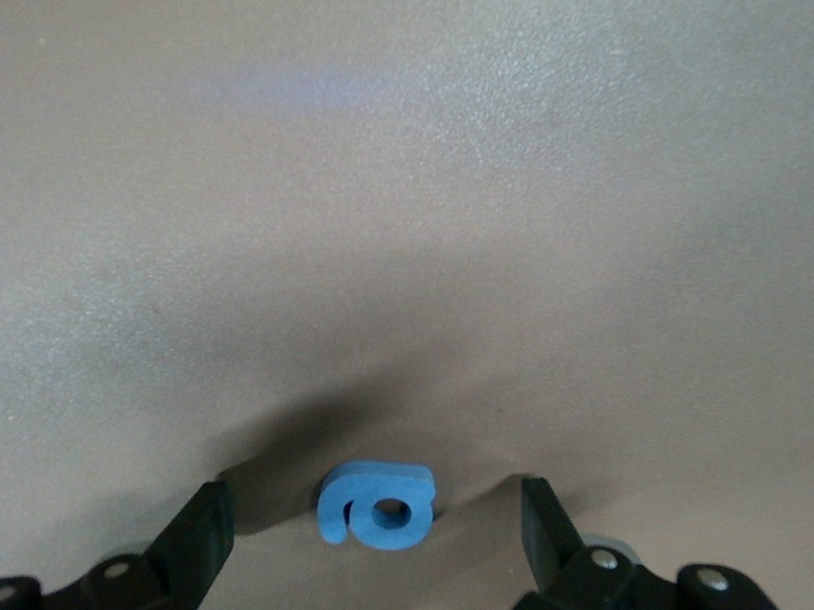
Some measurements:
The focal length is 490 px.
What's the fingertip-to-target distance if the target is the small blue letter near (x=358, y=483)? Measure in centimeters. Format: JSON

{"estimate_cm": 2.8}

